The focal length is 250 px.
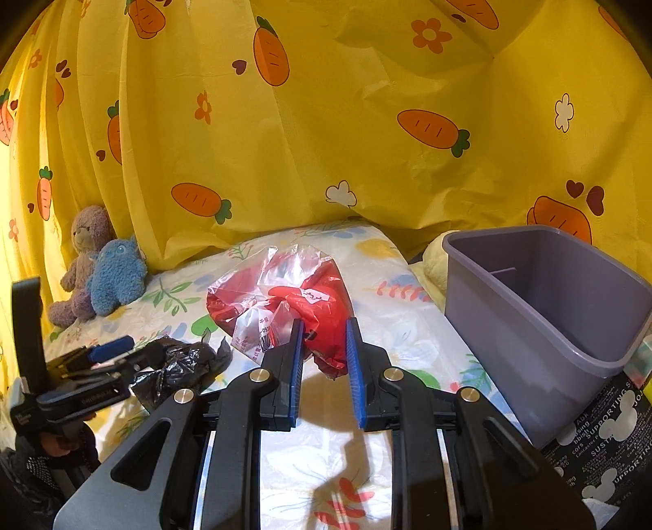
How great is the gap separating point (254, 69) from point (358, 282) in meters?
0.405

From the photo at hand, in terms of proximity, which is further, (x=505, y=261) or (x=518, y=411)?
(x=505, y=261)

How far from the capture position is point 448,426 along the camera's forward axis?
0.061 m

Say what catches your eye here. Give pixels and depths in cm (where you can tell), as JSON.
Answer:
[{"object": "brown teddy bear", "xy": [82, 265]}, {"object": "blue plush toy", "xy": [116, 277], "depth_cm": 45.9}, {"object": "black printed bag", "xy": [603, 440]}, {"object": "grey plastic bin", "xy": [542, 310]}, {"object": "cream plush", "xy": [434, 261], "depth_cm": 41.6}, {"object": "yellow carrot-print curtain", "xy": [326, 122], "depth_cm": 42.2}]

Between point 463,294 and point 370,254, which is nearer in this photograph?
point 463,294

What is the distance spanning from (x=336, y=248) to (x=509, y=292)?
0.320m

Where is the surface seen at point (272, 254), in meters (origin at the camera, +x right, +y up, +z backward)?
(-0.033, 0.008, -0.158)

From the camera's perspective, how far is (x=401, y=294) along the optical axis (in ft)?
1.035

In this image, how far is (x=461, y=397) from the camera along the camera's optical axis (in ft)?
0.208

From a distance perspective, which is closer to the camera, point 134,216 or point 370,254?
point 370,254

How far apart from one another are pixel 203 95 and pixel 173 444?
2.011ft

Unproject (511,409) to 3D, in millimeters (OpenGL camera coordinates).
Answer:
(157, -119, -141)

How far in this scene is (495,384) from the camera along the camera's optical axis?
16.9cm

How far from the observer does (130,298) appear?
0.466 meters

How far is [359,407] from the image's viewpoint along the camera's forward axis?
6.9 centimetres

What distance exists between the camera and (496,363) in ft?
0.559

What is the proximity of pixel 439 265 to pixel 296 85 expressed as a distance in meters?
0.411

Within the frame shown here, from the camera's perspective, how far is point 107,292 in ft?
1.465
